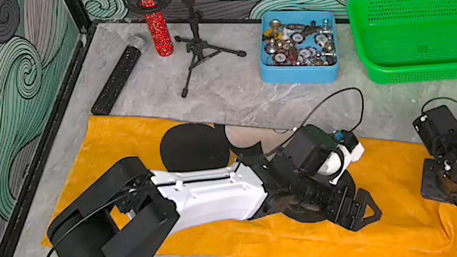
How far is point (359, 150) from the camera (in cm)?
81.2
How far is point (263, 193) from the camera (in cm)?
62.6
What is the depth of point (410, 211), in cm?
89.8
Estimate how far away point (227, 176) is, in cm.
60.0
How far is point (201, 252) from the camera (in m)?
0.851
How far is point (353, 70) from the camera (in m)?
1.133
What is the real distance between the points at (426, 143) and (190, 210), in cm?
40.7
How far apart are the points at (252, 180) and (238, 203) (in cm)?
4.2
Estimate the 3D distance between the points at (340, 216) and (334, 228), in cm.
14.5
